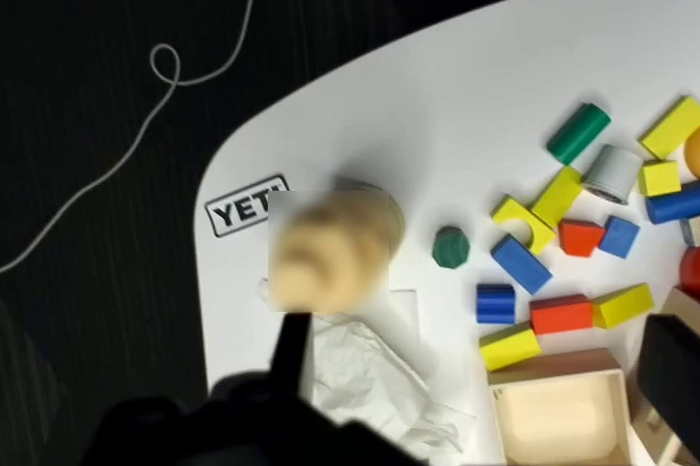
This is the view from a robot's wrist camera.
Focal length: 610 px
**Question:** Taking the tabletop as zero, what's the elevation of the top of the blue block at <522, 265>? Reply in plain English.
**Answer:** Its top is 0.025 metres up.

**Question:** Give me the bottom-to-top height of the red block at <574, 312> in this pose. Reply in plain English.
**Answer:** It's 0.023 metres tall.

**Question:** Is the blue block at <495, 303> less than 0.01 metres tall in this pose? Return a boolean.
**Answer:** false

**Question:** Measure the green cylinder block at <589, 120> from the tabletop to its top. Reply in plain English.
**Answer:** It stands 0.021 metres high.

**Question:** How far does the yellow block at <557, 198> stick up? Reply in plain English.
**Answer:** Its top is 0.016 metres up.

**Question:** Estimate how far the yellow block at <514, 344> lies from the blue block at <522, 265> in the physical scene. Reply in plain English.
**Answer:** Best guess: 0.086 metres.

